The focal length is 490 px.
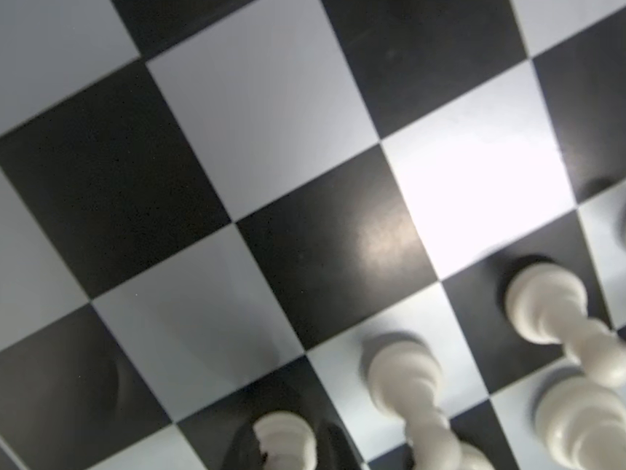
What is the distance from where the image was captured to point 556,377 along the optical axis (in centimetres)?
11.8

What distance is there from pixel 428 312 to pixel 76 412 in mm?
75

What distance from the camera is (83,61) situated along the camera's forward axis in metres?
0.08

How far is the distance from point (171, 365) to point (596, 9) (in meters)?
0.10

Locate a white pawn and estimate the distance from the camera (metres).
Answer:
(283, 466), 0.102 metres

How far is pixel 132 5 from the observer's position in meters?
0.08

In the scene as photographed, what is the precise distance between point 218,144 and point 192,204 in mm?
12

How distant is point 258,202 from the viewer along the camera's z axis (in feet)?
0.30

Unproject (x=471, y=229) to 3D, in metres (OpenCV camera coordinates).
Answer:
(0.032, -0.002, 0.101)

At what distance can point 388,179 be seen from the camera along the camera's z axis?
95 millimetres

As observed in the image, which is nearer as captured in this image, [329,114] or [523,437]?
[329,114]

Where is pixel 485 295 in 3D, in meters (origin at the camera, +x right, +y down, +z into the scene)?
(0.036, 0.011, 0.108)

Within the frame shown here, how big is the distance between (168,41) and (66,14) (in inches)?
0.66

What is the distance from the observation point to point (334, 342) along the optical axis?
106mm

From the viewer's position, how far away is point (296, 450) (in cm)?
10.6

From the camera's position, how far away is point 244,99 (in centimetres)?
8.5

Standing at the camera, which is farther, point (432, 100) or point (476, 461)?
point (476, 461)
